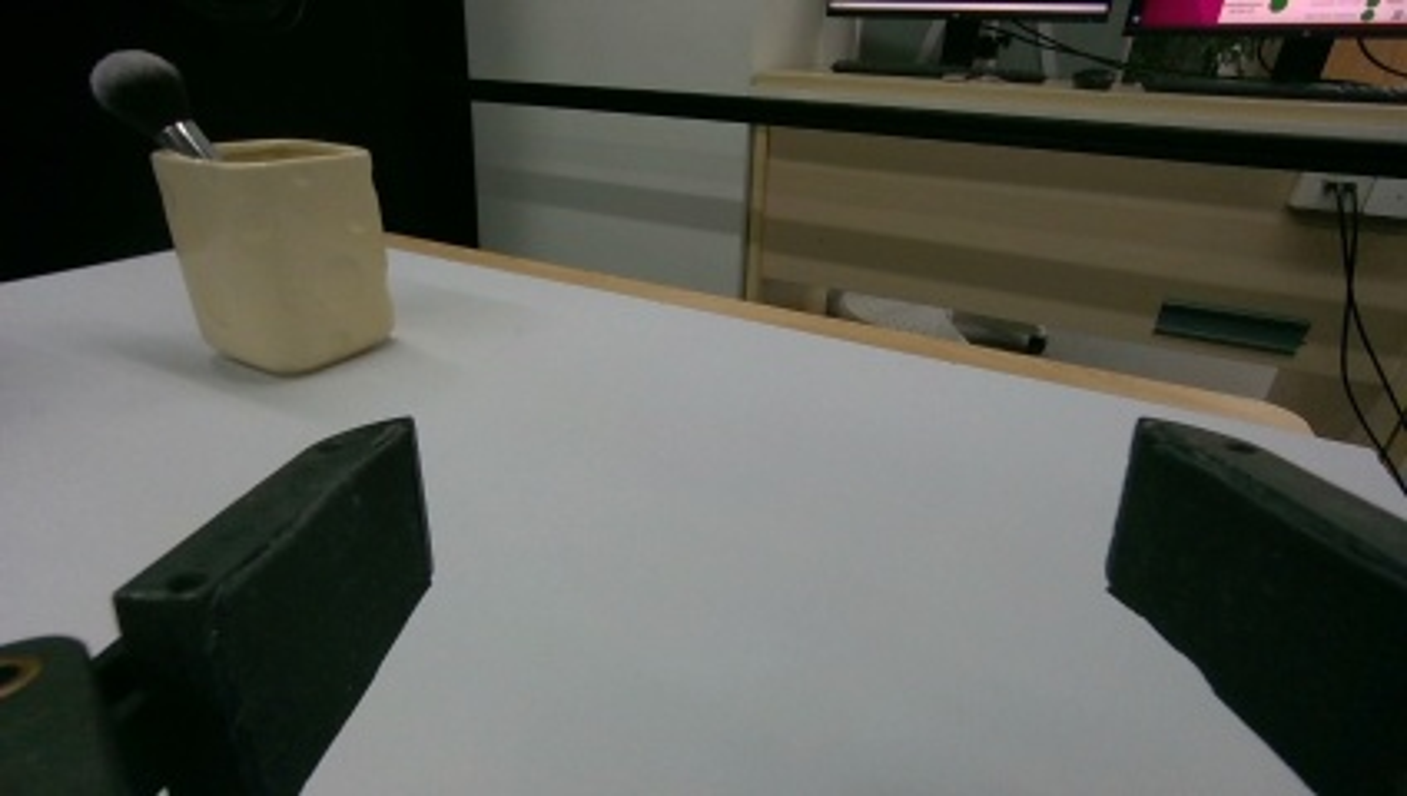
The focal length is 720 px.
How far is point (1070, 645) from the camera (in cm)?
22.5
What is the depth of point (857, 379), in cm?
40.4
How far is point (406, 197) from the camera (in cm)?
148.3
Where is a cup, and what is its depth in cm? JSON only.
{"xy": [270, 207], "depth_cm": 34.2}
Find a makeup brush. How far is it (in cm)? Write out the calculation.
Location: (137, 87)
Opposite edges: (143, 131), (182, 73)
Apparent size = √((182 − 143)² + (131 − 73)²) = 70 px
True size ≈ 3.4 cm
Distance = focal length × true size / apparent size = 720 × 3.4 / 70 = 35.0 cm
